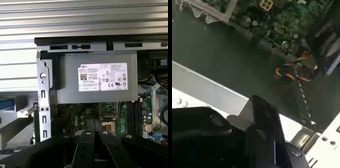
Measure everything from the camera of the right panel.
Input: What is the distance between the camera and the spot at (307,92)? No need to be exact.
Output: 28 centimetres
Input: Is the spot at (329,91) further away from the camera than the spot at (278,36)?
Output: nope
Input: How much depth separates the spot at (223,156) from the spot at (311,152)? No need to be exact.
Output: 11 centimetres
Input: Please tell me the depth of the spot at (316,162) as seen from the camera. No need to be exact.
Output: 22 centimetres
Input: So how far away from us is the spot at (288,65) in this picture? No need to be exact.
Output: 31 centimetres
